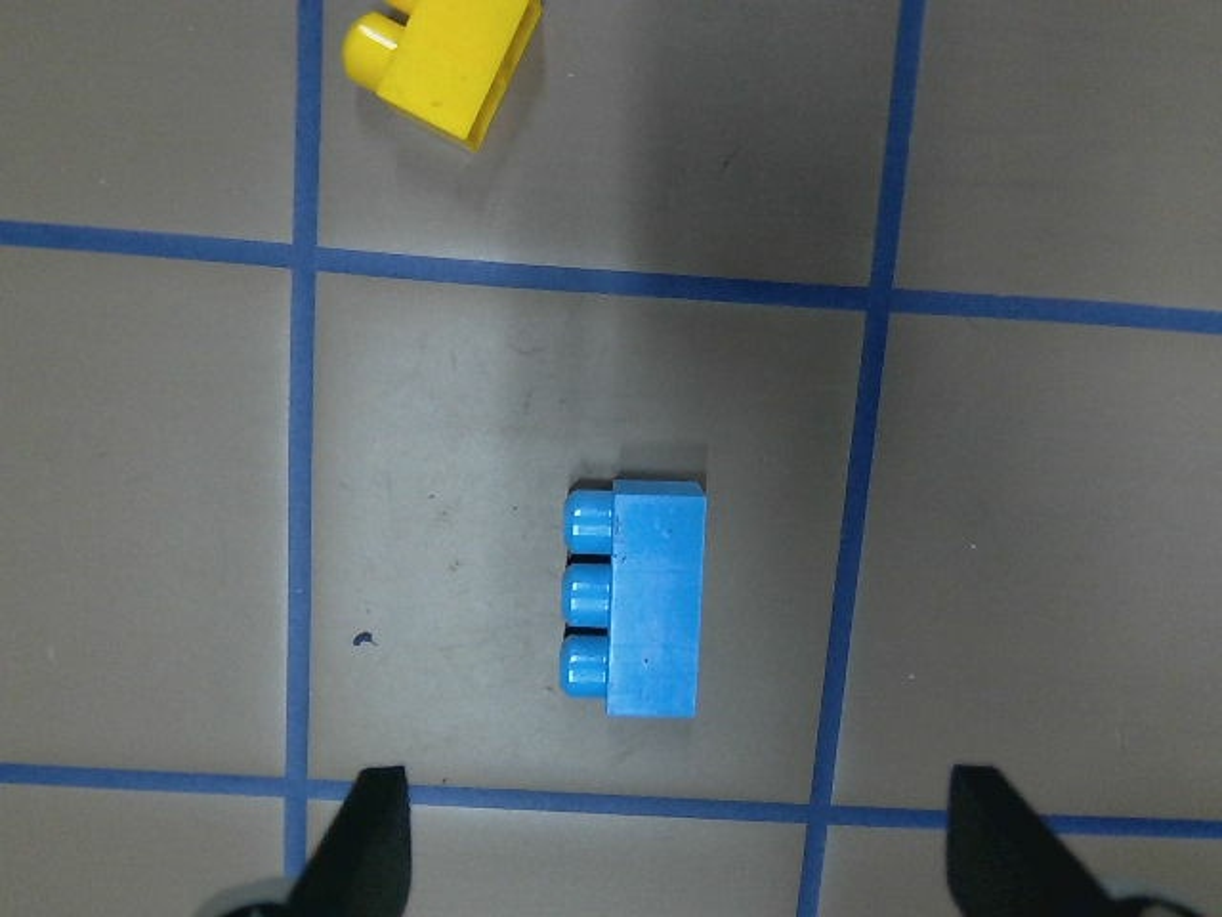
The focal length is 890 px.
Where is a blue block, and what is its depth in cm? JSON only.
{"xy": [634, 591], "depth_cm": 36.0}
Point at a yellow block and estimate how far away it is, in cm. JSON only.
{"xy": [443, 67], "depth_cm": 32.2}
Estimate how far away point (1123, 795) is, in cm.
41.9
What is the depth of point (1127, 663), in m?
0.407
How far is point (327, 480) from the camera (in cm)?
38.0
